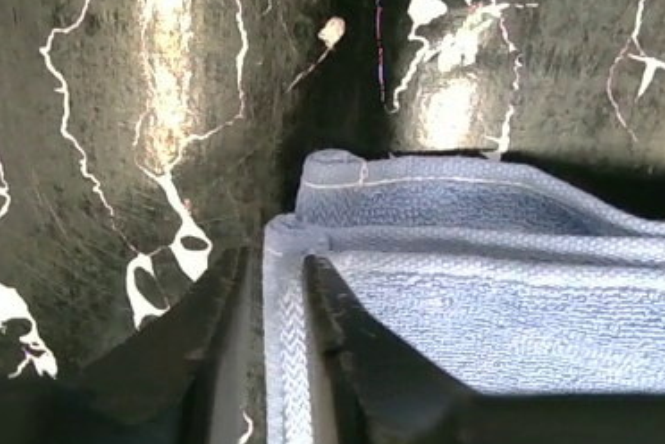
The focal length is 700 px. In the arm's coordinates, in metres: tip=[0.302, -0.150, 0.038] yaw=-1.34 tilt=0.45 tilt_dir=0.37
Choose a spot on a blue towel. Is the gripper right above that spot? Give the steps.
Blue towel: pixel (519, 281)
Where the gripper would land: (281, 241)
Error right in the picture ≈ 0.056 m
Error up in the picture ≈ -0.009 m
Picture right, in the arm's axes = (cos(yaw), sin(yaw)) = (cos(-1.34), sin(-1.34)) = (0.229, -0.973)
Picture up, in the arm's axes = (-sin(yaw), cos(yaw)) = (0.973, 0.229)
Move = error right × picture right + error up × picture up = 0.056 × (0.229, -0.973) + (-0.009) × (0.973, 0.229) = (0.004, -0.057) m
Goal = tip + move = (0.302, -0.150) + (0.004, -0.057) = (0.306, -0.207) m
Distance to move = √(0.004² + (-0.057)²) = 0.057 m
Lined up (within 0.02 m)? 0.057 ≥ 0.02, so no
